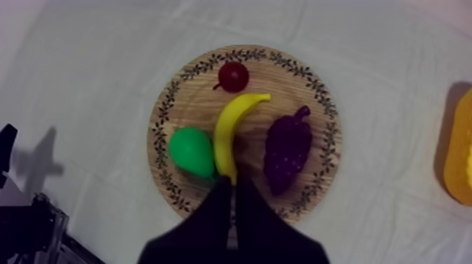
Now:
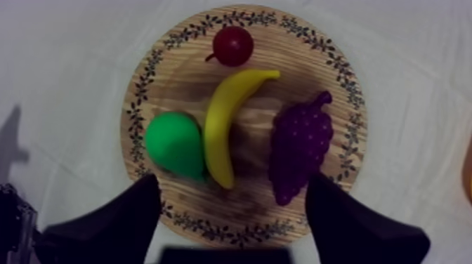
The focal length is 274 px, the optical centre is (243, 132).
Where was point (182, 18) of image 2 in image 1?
[194, 57]
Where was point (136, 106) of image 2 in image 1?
[160, 125]
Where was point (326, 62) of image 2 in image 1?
[306, 85]
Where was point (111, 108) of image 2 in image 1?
[138, 128]
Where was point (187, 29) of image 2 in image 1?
[198, 65]
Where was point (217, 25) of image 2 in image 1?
[221, 61]
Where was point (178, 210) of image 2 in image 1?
[194, 205]
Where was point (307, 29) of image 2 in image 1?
[290, 61]
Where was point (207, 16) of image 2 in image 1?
[213, 55]
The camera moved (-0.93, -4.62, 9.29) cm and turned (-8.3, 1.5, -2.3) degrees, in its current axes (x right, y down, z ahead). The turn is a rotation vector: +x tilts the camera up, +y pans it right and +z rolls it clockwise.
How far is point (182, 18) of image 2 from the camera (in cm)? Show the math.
In image 1: (194, 57)
Lens distortion: too large to triangulate
Depth ≈ 34.3 cm
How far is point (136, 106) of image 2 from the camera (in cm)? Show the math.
In image 1: (160, 125)
Lens distortion: too large to triangulate
Depth ≈ 33.3 cm
